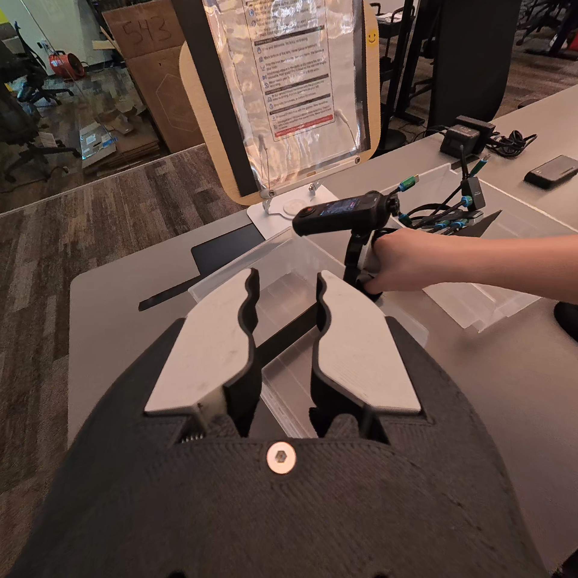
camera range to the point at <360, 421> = 6.4 centimeters
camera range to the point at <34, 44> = 441.2 centimeters
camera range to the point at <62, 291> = 152.8 centimeters
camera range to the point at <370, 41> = 41.2 centimeters
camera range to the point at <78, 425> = 37.7 centimeters
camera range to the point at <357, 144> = 48.2 centimeters
